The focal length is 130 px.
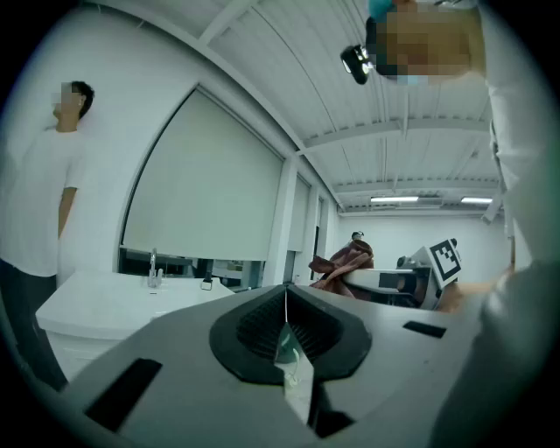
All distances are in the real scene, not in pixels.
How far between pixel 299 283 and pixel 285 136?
8.220 ft

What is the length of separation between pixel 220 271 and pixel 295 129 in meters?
2.406

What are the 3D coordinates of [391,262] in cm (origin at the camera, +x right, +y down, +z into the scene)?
(305.4, 112.5, 302.0)

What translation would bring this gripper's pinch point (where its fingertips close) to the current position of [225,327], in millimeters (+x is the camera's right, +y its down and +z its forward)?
(-36, -2, -59)

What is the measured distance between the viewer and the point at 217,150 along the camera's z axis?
1.174 meters

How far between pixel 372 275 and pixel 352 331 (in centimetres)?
14.6

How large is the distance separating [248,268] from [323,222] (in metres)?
2.223

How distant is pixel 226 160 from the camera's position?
1.263 meters

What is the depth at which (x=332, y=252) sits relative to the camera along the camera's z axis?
139.90 inches

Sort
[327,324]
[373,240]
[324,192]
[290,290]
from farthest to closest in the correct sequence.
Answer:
[373,240]
[324,192]
[290,290]
[327,324]

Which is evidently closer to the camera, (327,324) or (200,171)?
(327,324)

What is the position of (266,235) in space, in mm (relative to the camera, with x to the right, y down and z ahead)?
(-219, 184, 1752)

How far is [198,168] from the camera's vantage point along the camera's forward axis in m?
1.032

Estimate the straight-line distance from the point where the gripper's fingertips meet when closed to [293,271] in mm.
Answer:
2635

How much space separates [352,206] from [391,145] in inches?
99.81

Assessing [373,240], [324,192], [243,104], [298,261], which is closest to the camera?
[243,104]

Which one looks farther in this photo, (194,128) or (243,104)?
(243,104)

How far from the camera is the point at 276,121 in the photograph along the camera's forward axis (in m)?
1.456

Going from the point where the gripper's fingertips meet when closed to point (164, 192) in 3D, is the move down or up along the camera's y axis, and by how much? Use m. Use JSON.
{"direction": "up", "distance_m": 0.281}

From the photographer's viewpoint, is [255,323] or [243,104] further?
[243,104]

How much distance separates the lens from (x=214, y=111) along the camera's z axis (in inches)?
42.85

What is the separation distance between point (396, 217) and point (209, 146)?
4628mm

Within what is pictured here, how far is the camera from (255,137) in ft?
5.216

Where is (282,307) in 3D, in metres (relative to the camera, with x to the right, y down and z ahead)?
(-0.001, 0.071, 0.099)

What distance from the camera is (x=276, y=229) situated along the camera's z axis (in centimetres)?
181.1

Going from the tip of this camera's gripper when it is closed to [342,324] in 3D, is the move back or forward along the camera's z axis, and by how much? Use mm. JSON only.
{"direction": "back", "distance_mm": 57}

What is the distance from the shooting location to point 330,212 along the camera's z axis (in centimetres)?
346.3
